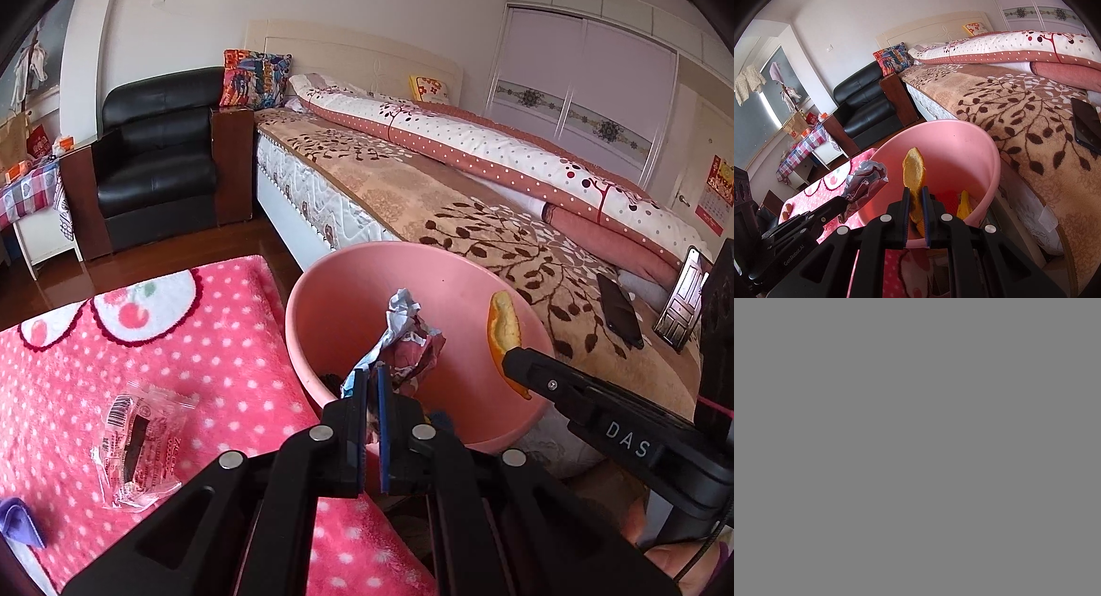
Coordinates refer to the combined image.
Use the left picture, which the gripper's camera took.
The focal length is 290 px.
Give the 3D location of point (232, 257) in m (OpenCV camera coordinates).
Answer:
(-0.538, -0.162, 1.072)

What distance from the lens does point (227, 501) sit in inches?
1.91

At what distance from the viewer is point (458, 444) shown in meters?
0.070

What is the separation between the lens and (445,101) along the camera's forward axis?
70.94 inches

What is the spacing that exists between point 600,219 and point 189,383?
0.595 m

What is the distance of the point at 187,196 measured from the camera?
39.73 inches

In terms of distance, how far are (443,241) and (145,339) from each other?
0.371 m

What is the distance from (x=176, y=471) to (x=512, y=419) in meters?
0.238

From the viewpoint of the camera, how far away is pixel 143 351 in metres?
0.181

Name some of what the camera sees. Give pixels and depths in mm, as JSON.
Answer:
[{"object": "brown leaf-patterned blanket", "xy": [465, 216], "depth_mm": 434}, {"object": "crumpled silver-and-dark-red foil wrapper", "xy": [408, 334], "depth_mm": 141}, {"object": "pink polka-dot fleece rug", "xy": [205, 359], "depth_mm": 192}, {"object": "round pink plastic bin", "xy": [442, 273], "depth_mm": 311}]

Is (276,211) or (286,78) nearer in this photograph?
(276,211)

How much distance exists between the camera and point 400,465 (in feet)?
0.222

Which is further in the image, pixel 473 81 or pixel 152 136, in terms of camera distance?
pixel 473 81

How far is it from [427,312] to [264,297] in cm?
18.4

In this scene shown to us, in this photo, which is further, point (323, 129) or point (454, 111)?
point (454, 111)

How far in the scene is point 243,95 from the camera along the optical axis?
1147 mm

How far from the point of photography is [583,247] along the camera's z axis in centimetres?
42.7

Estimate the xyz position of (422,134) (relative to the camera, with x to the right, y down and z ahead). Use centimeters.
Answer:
(14.0, -41.9, 65.4)
